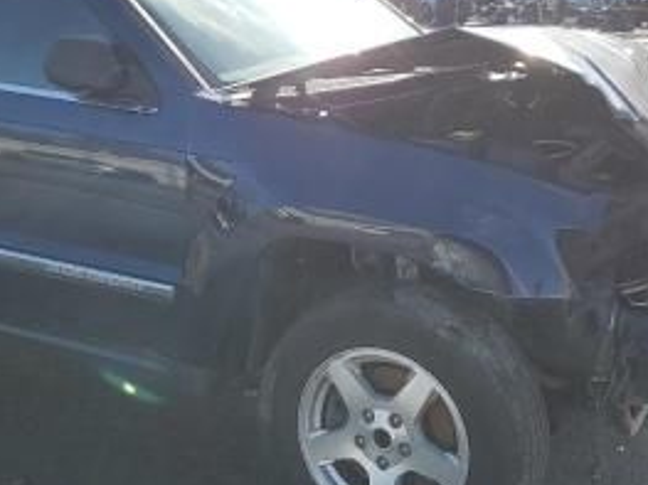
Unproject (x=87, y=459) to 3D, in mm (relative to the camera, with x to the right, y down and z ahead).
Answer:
(-857, 784, 4427)

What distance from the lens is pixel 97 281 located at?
13.3ft

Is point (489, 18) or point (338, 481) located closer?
point (338, 481)

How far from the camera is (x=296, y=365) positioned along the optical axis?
12.1 feet

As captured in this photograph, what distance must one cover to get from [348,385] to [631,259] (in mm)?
913

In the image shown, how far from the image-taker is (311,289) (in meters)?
3.90

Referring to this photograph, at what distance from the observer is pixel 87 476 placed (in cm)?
429

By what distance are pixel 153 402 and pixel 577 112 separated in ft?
6.93

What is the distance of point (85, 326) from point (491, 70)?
1.58 m

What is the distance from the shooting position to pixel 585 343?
11.4ft

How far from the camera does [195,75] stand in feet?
12.9

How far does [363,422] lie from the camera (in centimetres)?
367

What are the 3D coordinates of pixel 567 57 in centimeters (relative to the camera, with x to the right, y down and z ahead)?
(75, -57, 388)

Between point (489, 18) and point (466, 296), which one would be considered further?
point (489, 18)

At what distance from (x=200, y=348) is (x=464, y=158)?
41.1 inches

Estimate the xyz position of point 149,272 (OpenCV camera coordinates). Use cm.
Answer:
(-57, 10, 396)

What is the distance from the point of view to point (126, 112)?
3.95 metres

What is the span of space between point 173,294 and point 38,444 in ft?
3.42

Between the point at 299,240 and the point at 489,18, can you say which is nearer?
the point at 299,240

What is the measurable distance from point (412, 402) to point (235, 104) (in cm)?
107

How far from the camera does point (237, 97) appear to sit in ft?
12.8
